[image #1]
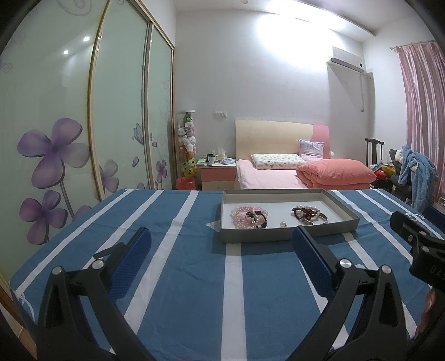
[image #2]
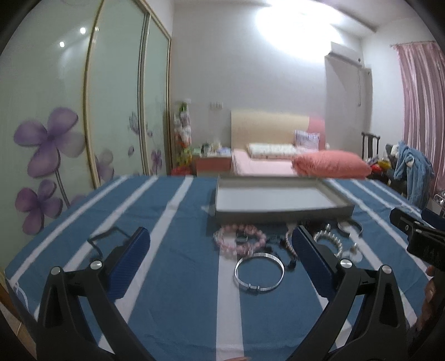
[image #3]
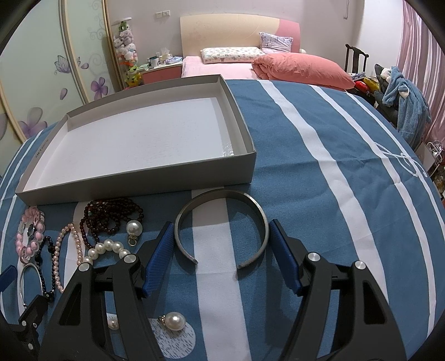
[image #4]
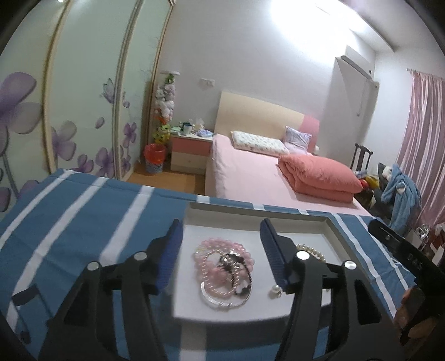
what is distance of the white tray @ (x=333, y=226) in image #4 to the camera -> Approximately 0.327 m
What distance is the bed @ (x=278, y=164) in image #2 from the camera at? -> Approximately 1.814 m
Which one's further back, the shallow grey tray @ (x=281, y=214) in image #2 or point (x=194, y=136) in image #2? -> Point (x=194, y=136) in image #2
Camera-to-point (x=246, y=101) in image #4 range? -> Approximately 1.955 m
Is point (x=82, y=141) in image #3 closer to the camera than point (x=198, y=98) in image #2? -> Yes
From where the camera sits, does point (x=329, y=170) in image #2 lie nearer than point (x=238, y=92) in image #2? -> Yes
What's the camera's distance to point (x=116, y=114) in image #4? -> Approximately 1.164 m
